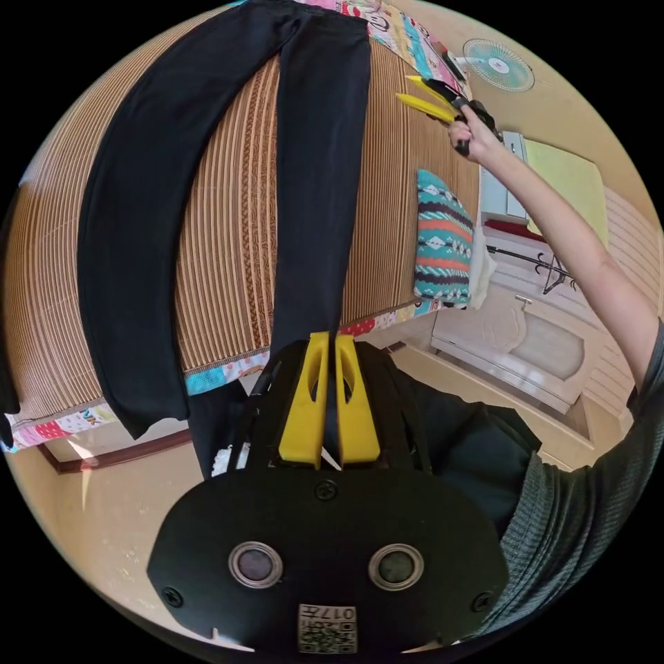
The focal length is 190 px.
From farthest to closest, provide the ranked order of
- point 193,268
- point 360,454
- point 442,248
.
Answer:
point 442,248
point 193,268
point 360,454

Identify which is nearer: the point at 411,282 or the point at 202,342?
the point at 202,342

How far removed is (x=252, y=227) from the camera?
0.211 metres

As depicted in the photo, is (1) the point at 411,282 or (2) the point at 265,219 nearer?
(2) the point at 265,219

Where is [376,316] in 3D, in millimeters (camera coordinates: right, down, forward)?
(98, -51, 438)

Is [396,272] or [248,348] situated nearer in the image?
[248,348]

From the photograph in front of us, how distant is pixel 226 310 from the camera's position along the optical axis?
0.230m

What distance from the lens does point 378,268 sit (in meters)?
0.394

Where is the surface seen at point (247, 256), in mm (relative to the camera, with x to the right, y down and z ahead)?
(-110, -104, 223)

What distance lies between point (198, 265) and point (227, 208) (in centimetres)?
7.8

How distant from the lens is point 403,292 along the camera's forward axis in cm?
48.7

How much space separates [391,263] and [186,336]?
0.421m

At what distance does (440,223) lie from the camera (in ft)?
1.260

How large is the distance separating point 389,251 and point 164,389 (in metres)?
0.483

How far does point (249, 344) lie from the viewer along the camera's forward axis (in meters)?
0.264

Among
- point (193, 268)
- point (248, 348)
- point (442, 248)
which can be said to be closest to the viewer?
point (193, 268)

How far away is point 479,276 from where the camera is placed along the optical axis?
23.42 inches

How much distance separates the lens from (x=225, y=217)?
187mm

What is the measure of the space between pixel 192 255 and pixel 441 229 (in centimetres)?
50.6

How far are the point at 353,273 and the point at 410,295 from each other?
0.242 m

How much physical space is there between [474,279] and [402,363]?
42.54 inches

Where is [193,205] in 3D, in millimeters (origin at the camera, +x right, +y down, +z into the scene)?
(-162, -154, 158)

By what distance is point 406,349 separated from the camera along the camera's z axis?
1752 mm
